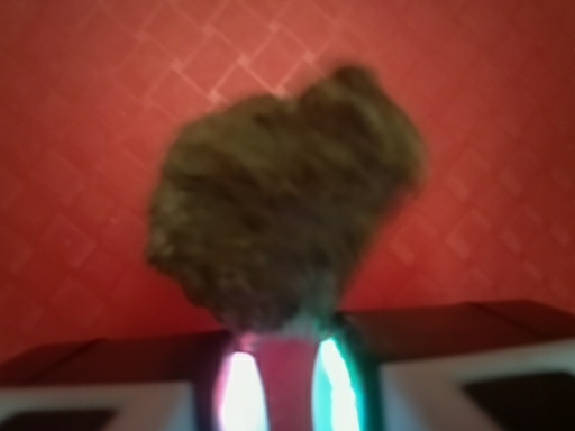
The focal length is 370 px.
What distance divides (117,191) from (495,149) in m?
0.072

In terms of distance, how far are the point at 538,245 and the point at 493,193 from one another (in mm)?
15

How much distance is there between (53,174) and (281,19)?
0.162 feet

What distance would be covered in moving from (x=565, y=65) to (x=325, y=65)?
0.050m

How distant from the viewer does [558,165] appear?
73 mm

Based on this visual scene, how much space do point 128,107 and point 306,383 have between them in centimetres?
6.1

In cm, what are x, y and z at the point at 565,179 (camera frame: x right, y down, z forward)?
(5.7, -0.8, 7.3)

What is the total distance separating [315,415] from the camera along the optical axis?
7.1cm

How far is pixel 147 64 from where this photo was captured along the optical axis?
0.213 ft

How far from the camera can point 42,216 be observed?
0.212 feet

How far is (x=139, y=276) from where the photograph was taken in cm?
6.7

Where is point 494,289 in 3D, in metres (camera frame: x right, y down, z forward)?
(0.042, 0.015, 0.073)

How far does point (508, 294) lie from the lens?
73 millimetres

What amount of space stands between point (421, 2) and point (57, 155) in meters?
0.072

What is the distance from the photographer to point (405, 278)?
71 mm

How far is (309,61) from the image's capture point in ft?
0.221

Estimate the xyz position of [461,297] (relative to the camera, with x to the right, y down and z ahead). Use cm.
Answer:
(3.5, 1.6, 7.3)

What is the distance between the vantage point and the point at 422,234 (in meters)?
0.071
